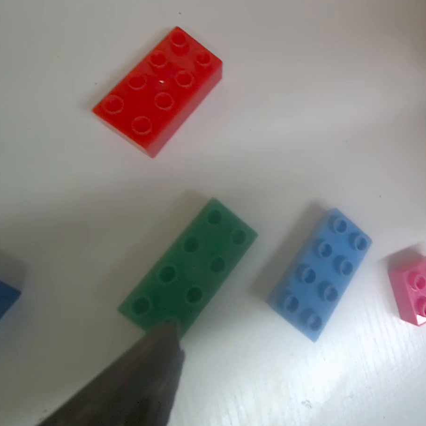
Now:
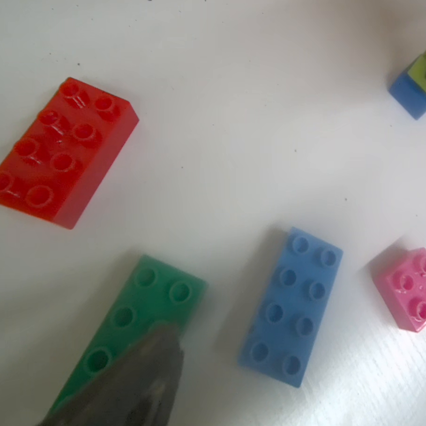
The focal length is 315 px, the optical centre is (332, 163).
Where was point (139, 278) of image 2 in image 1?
[209, 216]
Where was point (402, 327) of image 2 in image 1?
[404, 318]
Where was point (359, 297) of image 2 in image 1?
[372, 283]
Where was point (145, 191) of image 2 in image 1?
[218, 142]
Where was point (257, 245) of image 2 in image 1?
[299, 215]
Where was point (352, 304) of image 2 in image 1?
[366, 287]
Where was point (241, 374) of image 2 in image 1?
[266, 317]
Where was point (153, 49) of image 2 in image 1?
[245, 17]
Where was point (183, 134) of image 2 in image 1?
[257, 101]
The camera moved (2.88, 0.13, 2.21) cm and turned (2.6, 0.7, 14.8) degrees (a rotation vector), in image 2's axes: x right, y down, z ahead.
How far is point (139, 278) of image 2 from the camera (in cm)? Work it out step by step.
Match in image 1: (209, 216)
Lens distortion: small, but non-square pixels can throw off triangulation
Depth ≈ 13.9 cm
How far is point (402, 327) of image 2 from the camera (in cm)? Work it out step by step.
Match in image 1: (404, 318)
Lens distortion: small, but non-square pixels can throw off triangulation
Depth ≈ 18.1 cm
